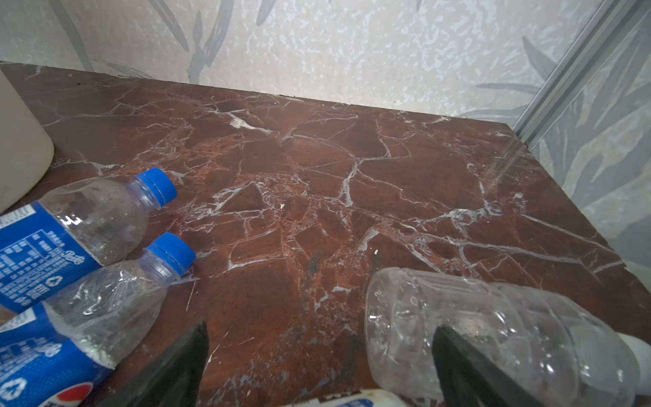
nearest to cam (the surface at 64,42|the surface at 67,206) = the surface at 67,206
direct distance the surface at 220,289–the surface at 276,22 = 37.1 cm
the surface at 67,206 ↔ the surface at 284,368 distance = 17.4 cm
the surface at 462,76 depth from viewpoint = 37.4 cm
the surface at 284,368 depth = 14.9 cm
